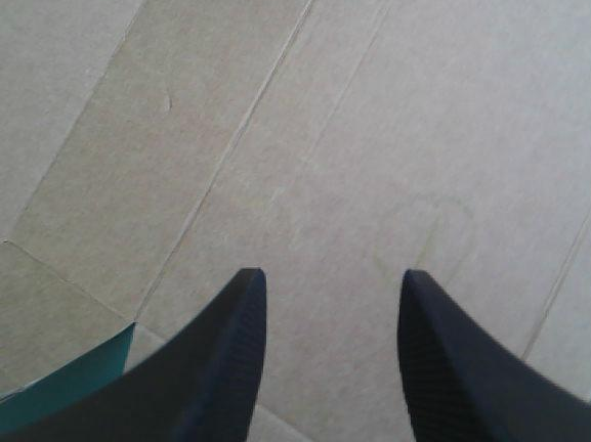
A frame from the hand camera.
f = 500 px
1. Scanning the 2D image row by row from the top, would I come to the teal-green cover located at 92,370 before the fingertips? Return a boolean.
False
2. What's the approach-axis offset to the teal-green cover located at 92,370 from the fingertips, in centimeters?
11.2
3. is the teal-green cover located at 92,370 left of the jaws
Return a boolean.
True
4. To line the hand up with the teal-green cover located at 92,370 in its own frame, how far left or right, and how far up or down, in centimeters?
12.5 left / 12.0 down
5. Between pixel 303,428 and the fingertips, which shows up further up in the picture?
The fingertips
